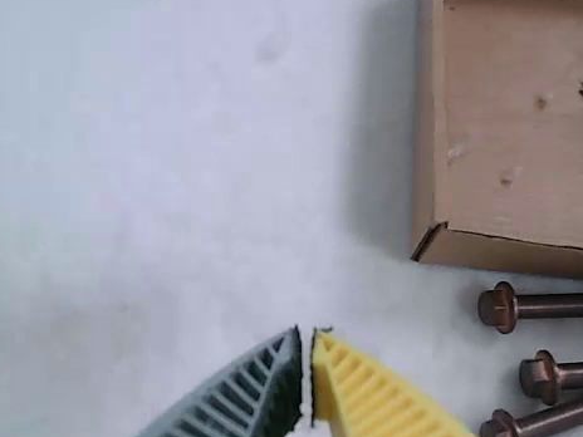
Checking: how far is pixel (x=163, y=94) from my camera right now? No need to be exact.
About 27 centimetres from the camera.

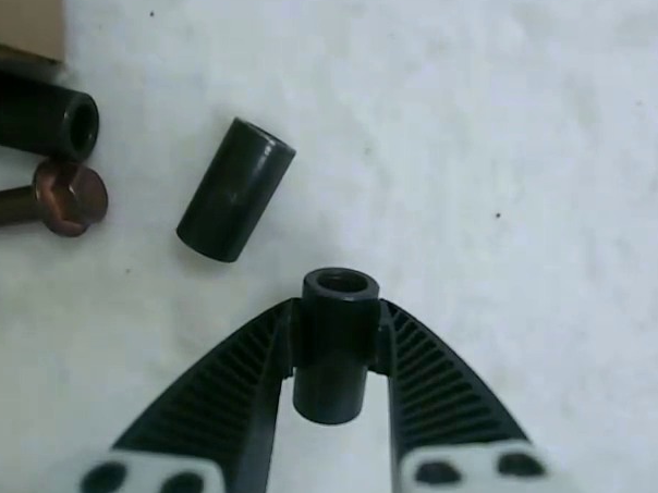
Checking: how far is pixel (x=633, y=52) from my camera right now? No need to be exact.
About 13 centimetres from the camera.

